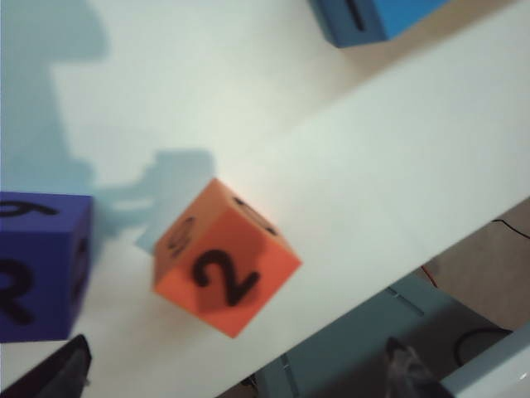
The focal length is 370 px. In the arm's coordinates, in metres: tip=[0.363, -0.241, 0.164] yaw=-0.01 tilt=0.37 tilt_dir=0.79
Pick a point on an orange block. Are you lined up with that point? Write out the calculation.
Orange block: pixel (225, 259)
Spot straight below the gripper: (206, 243)
Offset right in the picture ≈ 0.009 m
Offset up in the picture ≈ -0.009 m
Picture right, in the arm's axes = (cos(yaw), sin(yaw)) = (cos(-0.01), sin(-0.01)) = (1.000, -0.010)
Picture up, in the arm's axes = (-sin(yaw), cos(yaw)) = (0.010, 1.000)
Move = offset right × picture right + offset up × picture up = 0.009 × (1.000, -0.010) + (-0.009) × (0.010, 1.000) = (0.009, -0.009) m
Target = tip + move = (0.363, -0.241) + (0.009, -0.009) = (0.372, -0.250) m
Length of the move = √(0.009² + (-0.009)²) = 0.013 m
Lined up (within 0.02 m)? 0.013 < 0.02, so yes
